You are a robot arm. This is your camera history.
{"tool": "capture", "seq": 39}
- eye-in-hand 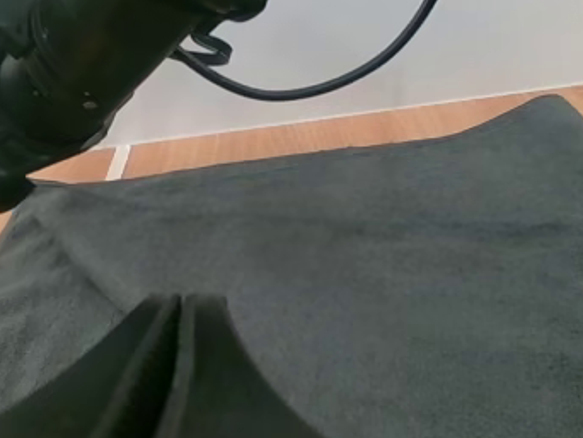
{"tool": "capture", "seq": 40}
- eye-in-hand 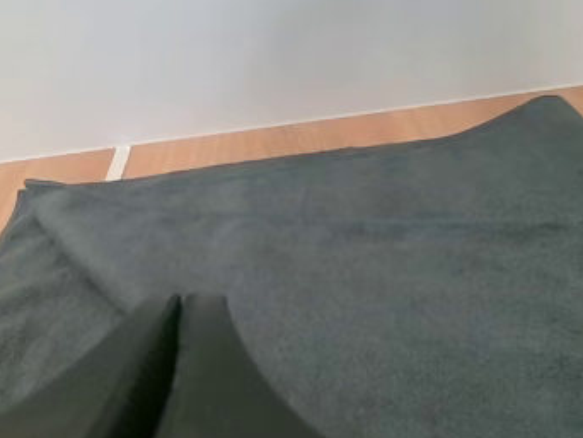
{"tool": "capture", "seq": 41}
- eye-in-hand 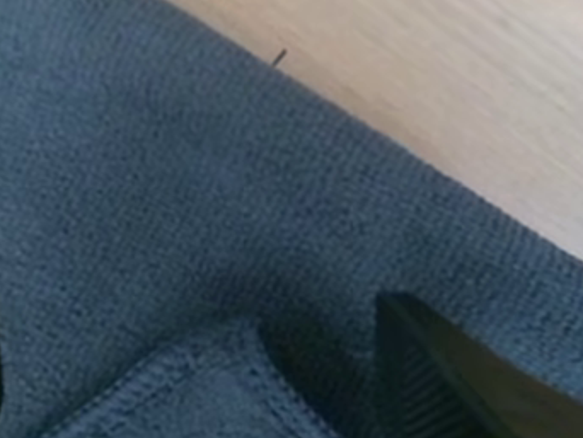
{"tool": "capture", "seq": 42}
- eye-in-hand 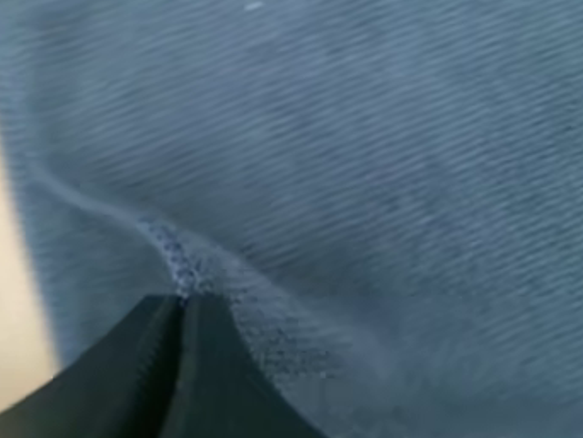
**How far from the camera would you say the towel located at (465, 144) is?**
6.3 inches

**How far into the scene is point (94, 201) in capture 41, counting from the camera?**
5.4 inches

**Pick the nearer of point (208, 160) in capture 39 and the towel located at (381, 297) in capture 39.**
the towel located at (381, 297) in capture 39

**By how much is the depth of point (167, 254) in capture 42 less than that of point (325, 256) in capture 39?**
7.9 inches

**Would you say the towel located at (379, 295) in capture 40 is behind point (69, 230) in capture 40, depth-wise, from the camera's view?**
no

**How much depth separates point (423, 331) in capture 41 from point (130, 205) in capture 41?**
1.5 inches

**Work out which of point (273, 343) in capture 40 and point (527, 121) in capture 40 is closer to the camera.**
point (273, 343) in capture 40

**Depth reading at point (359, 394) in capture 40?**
10.9 inches

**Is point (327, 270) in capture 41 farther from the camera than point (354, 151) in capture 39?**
no

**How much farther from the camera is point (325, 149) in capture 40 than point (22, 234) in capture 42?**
12.0 inches

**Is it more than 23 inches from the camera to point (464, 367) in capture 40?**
no

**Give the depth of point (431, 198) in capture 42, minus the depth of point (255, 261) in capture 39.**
-7.8 inches

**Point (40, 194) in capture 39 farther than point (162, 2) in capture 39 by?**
9.0 inches

